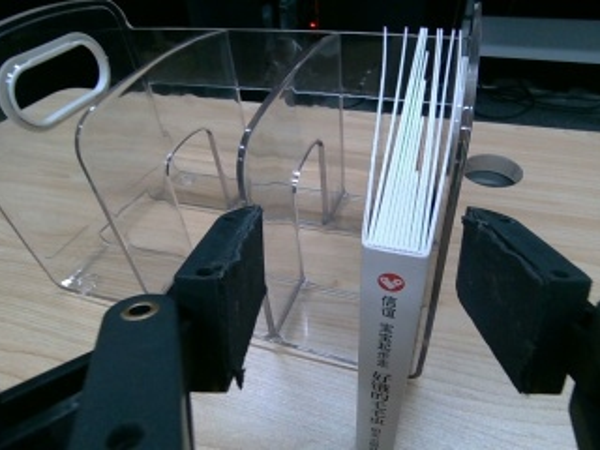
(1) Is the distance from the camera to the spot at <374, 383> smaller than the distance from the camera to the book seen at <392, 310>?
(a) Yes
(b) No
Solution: b
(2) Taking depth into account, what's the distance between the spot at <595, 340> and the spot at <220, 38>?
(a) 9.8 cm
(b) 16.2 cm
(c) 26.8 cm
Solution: c
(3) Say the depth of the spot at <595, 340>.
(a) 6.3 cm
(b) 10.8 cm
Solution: a
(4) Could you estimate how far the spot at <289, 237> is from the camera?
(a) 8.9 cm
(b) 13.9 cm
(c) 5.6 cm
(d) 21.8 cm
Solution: d
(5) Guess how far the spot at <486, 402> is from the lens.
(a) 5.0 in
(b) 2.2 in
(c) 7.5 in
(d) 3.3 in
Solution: c
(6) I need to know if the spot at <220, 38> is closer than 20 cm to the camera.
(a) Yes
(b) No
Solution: b
